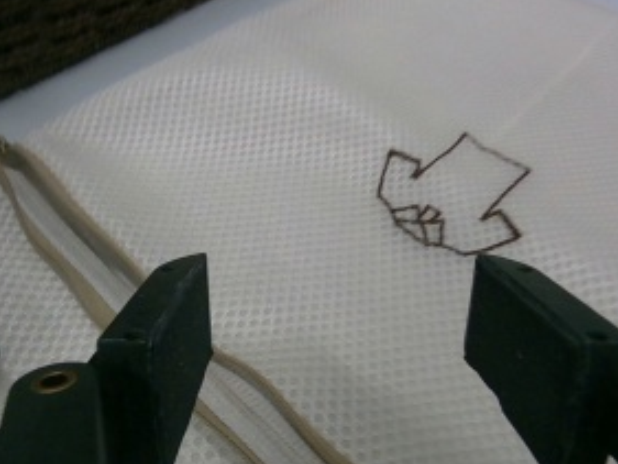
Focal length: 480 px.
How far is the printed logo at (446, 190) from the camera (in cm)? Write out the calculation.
True size ≈ 4.8 cm
Opposite edges: (380, 181), (502, 199)
Size in the image = √((502 - 380)² + (199 - 181)²) = 123 px
Depth = focal length · true size / size in the image = 480 · 4.8 / 123 = 18.7 cm
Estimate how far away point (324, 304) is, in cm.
15.9
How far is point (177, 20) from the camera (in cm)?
27.2
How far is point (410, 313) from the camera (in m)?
0.158
